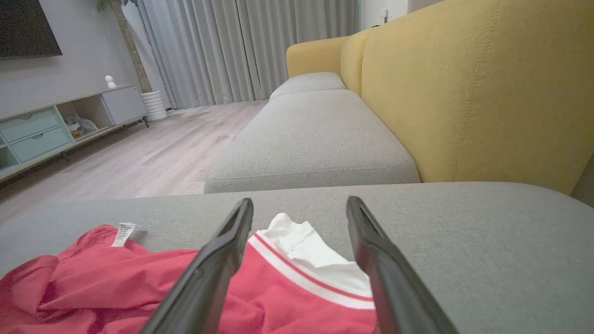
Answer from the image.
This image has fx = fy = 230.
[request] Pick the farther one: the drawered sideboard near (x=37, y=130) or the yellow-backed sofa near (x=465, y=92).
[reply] the drawered sideboard
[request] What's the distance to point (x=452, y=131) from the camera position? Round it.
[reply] 48 cm
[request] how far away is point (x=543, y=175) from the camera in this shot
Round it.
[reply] 44 cm
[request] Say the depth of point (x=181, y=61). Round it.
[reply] 355 cm
